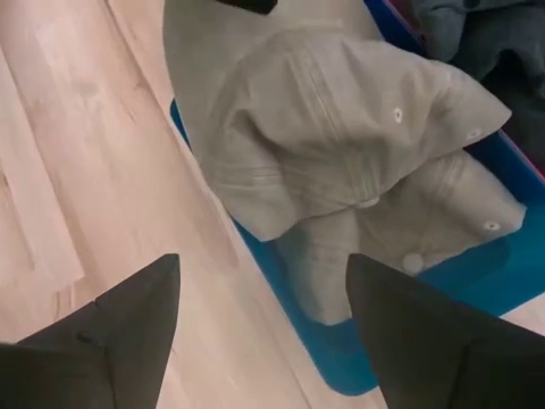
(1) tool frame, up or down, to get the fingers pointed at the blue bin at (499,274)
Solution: down
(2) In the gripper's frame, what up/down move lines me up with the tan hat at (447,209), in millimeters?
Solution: 37 millimeters down
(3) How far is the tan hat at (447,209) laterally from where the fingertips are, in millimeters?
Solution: 141 millimeters right
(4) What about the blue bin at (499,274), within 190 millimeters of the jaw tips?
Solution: nope
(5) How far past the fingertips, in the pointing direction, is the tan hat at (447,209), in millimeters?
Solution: about 146 millimeters
